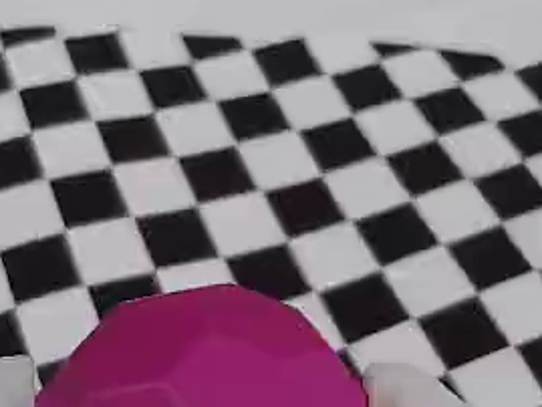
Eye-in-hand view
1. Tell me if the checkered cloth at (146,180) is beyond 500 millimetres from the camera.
no
